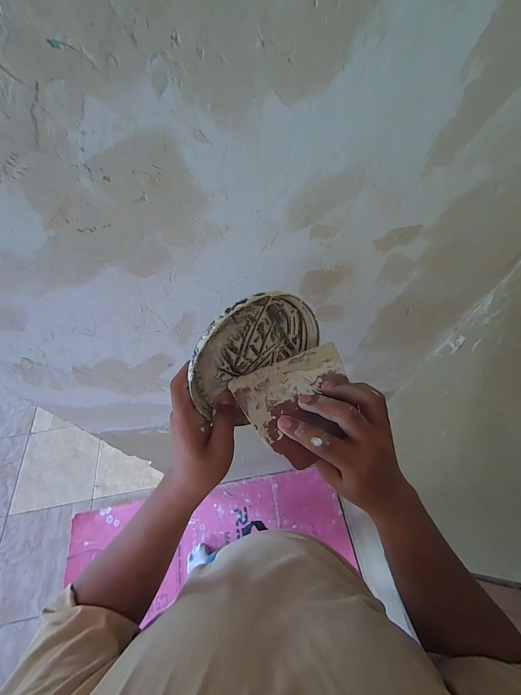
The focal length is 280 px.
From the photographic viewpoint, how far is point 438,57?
0.175 metres

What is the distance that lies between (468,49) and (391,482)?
1.123 ft

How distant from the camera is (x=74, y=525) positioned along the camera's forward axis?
1.249 meters

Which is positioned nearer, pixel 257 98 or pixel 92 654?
pixel 257 98

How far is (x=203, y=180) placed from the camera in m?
0.212

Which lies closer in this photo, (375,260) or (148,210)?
(148,210)

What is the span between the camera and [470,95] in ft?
0.638

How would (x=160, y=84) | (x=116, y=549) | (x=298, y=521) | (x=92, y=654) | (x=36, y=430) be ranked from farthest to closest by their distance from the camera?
(x=36, y=430), (x=298, y=521), (x=116, y=549), (x=92, y=654), (x=160, y=84)

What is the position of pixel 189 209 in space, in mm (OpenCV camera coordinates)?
(-59, -114, 229)

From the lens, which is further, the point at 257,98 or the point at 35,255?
the point at 35,255

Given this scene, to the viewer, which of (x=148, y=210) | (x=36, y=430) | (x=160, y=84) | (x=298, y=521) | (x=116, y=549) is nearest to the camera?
(x=160, y=84)

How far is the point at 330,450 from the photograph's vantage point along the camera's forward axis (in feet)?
0.797

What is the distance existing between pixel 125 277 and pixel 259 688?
339mm

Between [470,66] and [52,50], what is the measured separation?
25.0 cm

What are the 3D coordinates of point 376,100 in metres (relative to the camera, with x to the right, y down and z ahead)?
(0.079, -0.167, 0.188)

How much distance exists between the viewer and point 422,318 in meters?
0.428

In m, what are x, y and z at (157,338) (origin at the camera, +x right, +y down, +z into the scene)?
(-0.134, -0.011, 0.362)

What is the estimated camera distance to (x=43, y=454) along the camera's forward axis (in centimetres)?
146.5

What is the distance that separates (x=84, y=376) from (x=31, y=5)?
0.363 metres

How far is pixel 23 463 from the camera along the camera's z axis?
4.678 ft

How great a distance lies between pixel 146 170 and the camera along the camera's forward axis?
0.200 m

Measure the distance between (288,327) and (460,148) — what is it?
0.206 meters

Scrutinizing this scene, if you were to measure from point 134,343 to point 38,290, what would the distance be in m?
0.115
